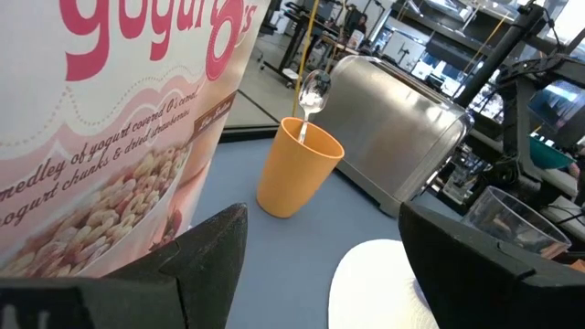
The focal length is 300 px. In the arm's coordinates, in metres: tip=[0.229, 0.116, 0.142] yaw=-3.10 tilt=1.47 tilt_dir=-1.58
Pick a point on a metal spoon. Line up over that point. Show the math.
Metal spoon: at (311, 90)
Going straight down, the gripper lands: below the picture
Offset right in the picture ≈ 0.012 m
Offset up in the picture ≈ 0.273 m
Picture right, in the arm's axes = (cos(yaw), sin(yaw)) = (cos(-3.10), sin(-3.10)) = (-0.999, -0.042)
Picture up, in the arm's axes = (-sin(yaw), cos(yaw)) = (0.042, -0.999)
Move = offset right × picture right + offset up × picture up = 0.012 × (-0.999, -0.042) + 0.273 × (0.042, -0.999) = (-0.001, -0.273) m
Target = tip + move = (0.229, 0.116) + (-0.001, -0.273) = (0.228, -0.157) m
Distance to move = √((-0.001)² + (-0.273)²) = 0.273 m
Lined up before the move (within 0.02 m)? 0.273 ≥ 0.02, so no
